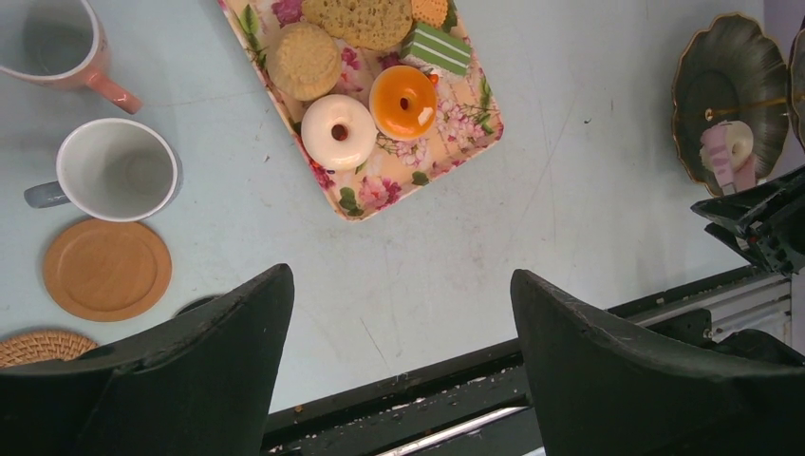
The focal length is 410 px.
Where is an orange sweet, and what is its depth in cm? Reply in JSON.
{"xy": [403, 90], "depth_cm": 38.7}
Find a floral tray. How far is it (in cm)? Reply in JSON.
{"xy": [406, 163], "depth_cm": 42.9}
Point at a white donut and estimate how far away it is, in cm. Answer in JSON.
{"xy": [336, 109], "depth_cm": 36.8}
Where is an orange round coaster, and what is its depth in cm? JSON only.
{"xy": [107, 258], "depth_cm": 33.8}
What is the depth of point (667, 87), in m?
0.561
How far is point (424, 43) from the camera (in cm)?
39.5
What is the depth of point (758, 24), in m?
0.559
